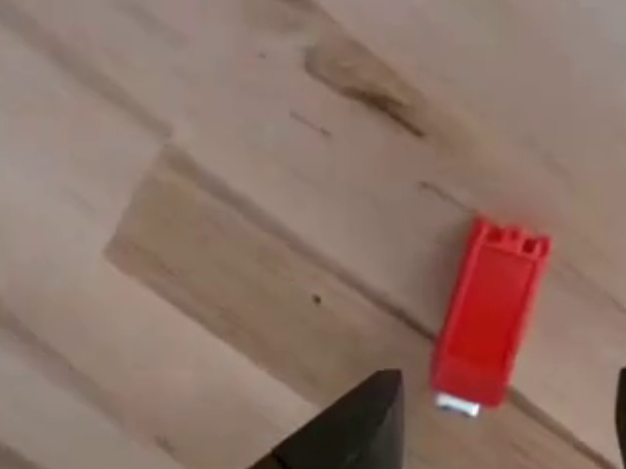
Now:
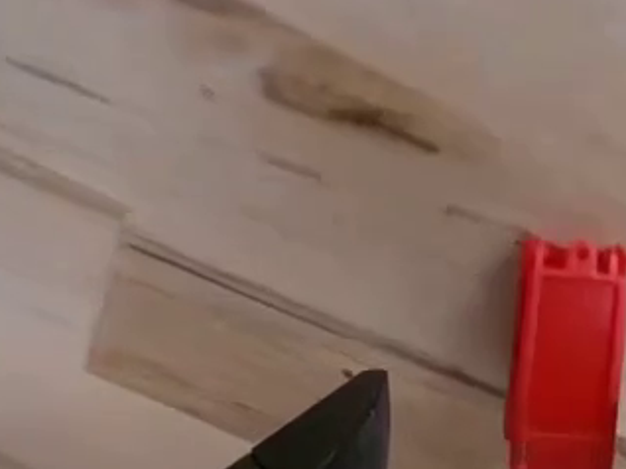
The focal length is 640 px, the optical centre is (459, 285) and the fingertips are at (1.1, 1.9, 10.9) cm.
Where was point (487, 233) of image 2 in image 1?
[449, 207]
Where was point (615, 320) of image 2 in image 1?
[528, 290]
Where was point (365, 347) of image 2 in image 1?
[334, 279]
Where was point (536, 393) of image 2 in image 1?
[458, 335]
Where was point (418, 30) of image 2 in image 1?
[428, 46]
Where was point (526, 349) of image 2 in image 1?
[458, 300]
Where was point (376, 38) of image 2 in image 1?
[397, 45]
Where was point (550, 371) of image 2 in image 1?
[471, 320]
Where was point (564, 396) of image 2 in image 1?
[479, 341]
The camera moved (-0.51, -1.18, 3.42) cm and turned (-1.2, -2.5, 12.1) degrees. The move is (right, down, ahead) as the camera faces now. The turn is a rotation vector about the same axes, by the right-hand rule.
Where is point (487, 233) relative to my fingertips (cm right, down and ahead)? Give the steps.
In image 1: (449, 207)
Lens distortion: small
Without the rotation = (449, 207) rotated by (1.2, 2.5, -12.1) degrees = (459, 194)
Disparity in y = 194 - 233 = -39 px
Pixels from centre = 194 - 285 = -91 px
Depth = (focal length * move down - pixels from centre * move ahead) / disparity = (640 * (-1.18) - (-91) * 3.42) / (-39) = (-755.2 - (-311.22)) / (-39) = -443.98 / (-39) = 11.4 cm
Right of the camera = (x - centre x) * depth / focal length = (487 - 459) * 11.4 / 640 = 0.5 cm
Down from the camera = (y - centre y) * depth / focal length = (233 - 285) * 11.4 / 640 = -0.9 cm
From the fingertips = (right, down, depth) - fingertips = (0.5, -0.9, 11.4) - (1.1, 1.9, 10.9) = (-0.6, -2.8, 0.5) cm
Between the fingers? no
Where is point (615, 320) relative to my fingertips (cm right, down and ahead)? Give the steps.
In image 1: (528, 290)
Lens distortion: small
Without the rotation = (528, 290) rotated by (1.2, 2.5, -12.1) degrees = (554, 259)
Disparity in x = 554 - 615 = -61 px
Pixels from centre = 554 - 459 = 95 px
Depth = (focal length * move right - pixels from centre * move ahead) / disparity = (640 * (-0.51) - 95 * 3.42) / (-61) = (-326.4 - 324.9) / (-61) = -651.3 / (-61) = 10.7 cm
Right of the camera = (x - centre x) * depth / focal length = (615 - 459) * 10.7 / 640 = 2.6 cm
Down from the camera = (y - centre y) * depth / focal length = (320 - 285) * 10.7 / 640 = 0.6 cm
From the fingertips = (right, down, depth) - fingertips = (2.6, 0.6, 10.7) - (1.1, 1.9, 10.9) = (1.5, -1.3, -0.2) cm
Between the fingers? maybe
